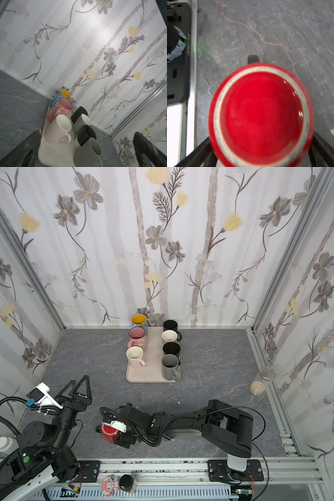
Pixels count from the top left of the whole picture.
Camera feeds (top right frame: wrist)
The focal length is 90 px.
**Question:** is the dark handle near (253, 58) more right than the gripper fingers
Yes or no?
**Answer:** no

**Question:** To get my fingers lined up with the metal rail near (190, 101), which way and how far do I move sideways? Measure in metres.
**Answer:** 0.114 metres left

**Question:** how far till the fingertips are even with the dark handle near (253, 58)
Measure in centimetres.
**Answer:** approximately 11.7 centimetres

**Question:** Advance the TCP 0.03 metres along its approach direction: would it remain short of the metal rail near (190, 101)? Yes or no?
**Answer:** yes

